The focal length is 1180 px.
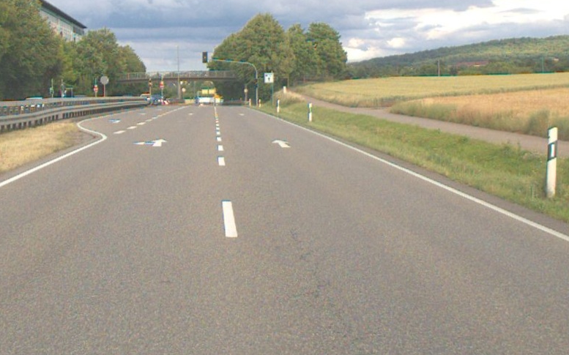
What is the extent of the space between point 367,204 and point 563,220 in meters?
2.74

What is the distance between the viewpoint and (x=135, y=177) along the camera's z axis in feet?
67.1

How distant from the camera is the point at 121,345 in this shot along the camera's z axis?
23.4 ft

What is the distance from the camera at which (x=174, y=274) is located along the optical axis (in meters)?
9.75

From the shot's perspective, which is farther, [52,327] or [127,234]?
[127,234]

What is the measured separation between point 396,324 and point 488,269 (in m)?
2.72

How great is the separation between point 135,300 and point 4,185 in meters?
10.5

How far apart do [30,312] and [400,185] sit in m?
12.0

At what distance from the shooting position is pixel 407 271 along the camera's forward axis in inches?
404

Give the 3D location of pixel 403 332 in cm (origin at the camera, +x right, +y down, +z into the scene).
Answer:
(74, 93, 765)

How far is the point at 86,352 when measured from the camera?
6.90 meters

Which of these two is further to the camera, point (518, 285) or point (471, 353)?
point (518, 285)

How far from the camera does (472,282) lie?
31.8ft

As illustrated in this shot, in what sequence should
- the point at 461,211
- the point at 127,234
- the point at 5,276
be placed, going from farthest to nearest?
the point at 461,211 → the point at 127,234 → the point at 5,276

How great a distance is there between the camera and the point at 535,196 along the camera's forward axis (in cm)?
1700

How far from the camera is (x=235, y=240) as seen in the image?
1211 centimetres

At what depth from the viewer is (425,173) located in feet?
72.3

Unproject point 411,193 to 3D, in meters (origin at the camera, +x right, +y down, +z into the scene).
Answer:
(1.89, 0.22, 18.00)

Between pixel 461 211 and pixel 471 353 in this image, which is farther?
pixel 461 211

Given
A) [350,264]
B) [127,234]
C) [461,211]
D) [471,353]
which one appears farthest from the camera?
[461,211]

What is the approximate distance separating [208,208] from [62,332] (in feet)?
25.8

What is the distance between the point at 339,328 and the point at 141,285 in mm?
2142

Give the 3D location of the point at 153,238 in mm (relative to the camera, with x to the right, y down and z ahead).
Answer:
(-1352, 599, 12185)
